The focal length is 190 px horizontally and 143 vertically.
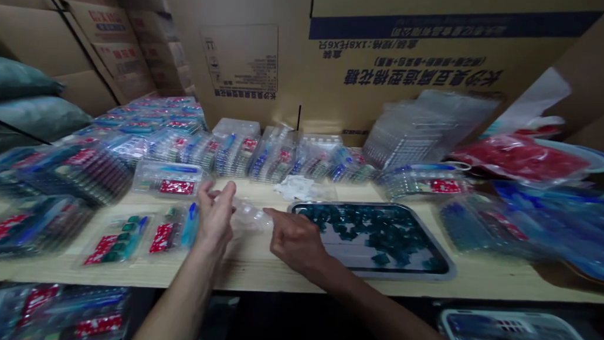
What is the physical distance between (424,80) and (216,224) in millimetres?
747

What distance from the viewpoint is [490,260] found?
429 millimetres

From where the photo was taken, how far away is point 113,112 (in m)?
0.726

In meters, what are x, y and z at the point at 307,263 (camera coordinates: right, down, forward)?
(0.005, 0.170, 0.267)

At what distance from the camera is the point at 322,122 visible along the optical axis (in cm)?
71.1

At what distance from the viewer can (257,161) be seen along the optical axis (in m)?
0.496

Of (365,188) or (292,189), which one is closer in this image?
(292,189)

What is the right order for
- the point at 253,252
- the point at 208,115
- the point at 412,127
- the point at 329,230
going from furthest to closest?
the point at 208,115 > the point at 412,127 > the point at 329,230 > the point at 253,252

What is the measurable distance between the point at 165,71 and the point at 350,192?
224.5 cm

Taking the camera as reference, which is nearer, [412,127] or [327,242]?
[327,242]

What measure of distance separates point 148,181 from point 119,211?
169mm

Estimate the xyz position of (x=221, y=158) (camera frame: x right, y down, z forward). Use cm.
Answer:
(-23.5, -4.2, 50.7)

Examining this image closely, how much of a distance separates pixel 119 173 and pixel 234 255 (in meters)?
0.467

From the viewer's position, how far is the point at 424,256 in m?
0.434

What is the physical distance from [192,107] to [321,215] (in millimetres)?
859

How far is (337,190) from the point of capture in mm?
570

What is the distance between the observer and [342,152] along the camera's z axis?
602 millimetres

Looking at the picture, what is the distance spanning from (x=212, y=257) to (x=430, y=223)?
0.499 m

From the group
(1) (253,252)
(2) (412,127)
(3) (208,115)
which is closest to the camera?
(1) (253,252)

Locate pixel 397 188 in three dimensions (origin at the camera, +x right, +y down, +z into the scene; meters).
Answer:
(0.231, 0.061, 0.513)

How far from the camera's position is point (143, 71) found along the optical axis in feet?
4.509

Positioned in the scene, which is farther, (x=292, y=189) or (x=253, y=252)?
(x=292, y=189)

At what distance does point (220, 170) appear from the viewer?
0.550 metres
